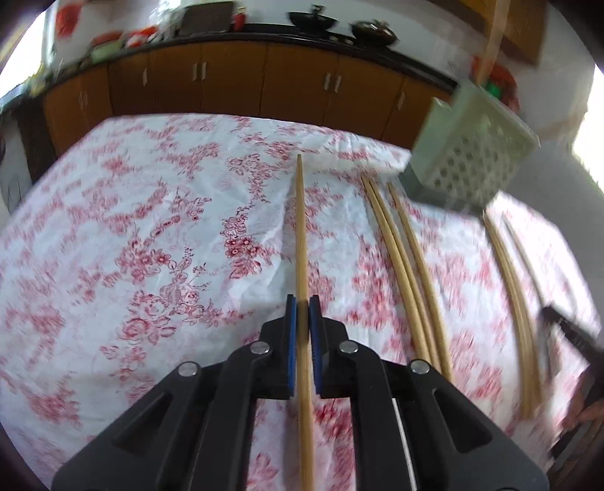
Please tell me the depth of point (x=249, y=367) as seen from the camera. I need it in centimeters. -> 6.7 centimeters
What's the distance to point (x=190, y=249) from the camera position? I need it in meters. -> 0.140 meters
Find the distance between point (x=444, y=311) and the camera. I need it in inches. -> 5.7 inches
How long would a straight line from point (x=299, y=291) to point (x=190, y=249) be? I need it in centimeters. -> 7.6 centimeters
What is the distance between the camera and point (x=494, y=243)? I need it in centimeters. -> 21.2 centimeters
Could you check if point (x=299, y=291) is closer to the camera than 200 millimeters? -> yes
